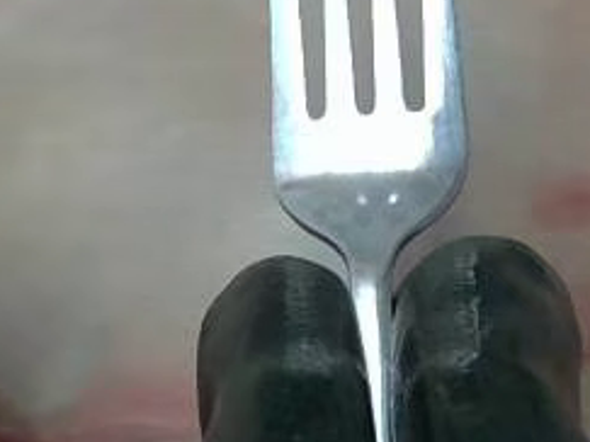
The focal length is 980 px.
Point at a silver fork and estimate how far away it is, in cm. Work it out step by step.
Pixel: (365, 180)
Endpoints: (278, 187), (460, 183)
Span in pixels = sqrt((460 - 278)^2 + (187 - 183)^2) = 182 px
True span: about 2.2 cm
Depth = focal length * true span / span in pixels = 980 * 2.2 / 182 = 11.8 cm
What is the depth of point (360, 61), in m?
0.134
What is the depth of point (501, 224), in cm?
14.4
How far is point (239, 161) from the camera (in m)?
0.156
